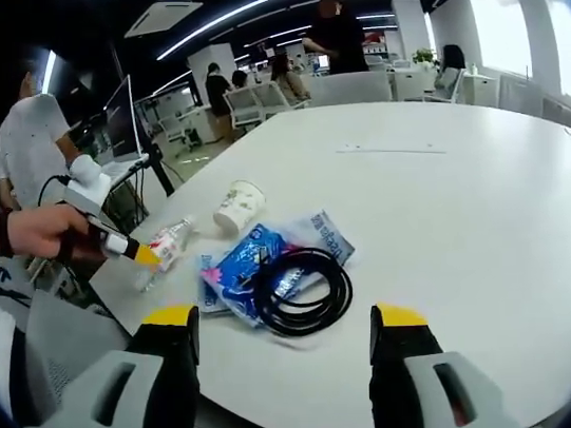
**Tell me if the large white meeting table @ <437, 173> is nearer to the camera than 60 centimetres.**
Yes

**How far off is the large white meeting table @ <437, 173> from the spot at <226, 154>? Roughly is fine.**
69 centimetres

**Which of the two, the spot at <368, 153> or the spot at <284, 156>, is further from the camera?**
The spot at <284, 156>

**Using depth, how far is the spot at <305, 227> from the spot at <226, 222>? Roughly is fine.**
13 centimetres

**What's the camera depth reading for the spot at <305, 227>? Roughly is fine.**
34 centimetres

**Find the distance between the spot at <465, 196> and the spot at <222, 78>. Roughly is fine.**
373 centimetres

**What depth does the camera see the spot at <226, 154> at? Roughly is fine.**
79 centimetres

